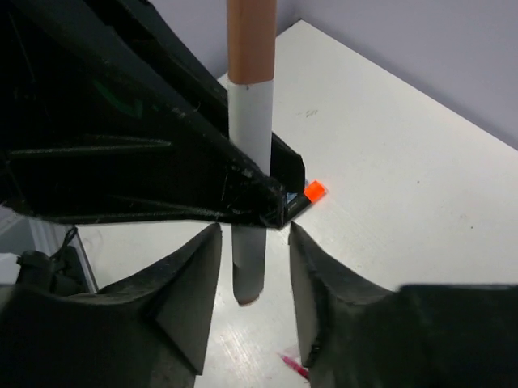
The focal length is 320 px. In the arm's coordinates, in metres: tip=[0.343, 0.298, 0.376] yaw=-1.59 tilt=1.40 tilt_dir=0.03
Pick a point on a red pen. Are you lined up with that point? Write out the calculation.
Red pen: pixel (288, 360)
Spot straight below the gripper: (253, 231)
Gap right in the image ≈ -0.058 m, ignoring height (the point only appears right of the landing spot because of the viewpoint)
Gap up in the image ≈ -0.044 m
Image right, in the arm's axes = (cos(yaw), sin(yaw)) = (cos(-1.59), sin(-1.59)) = (-0.019, -1.000)
Image up, in the arm's axes = (-sin(yaw), cos(yaw)) = (1.000, -0.019)
Move = gap right × image right + gap up × image up = -0.058 × (-0.019, -1.000) + (-0.044) × (1.000, -0.019) = (-0.043, 0.059) m
New position = tip + move = (0.343, 0.298) + (-0.043, 0.059) = (0.300, 0.357) m
Distance to move = √((-0.043)² + 0.059²) = 0.073 m
Lined up (within 0.02 m)? 0.073 ≥ 0.02, so no
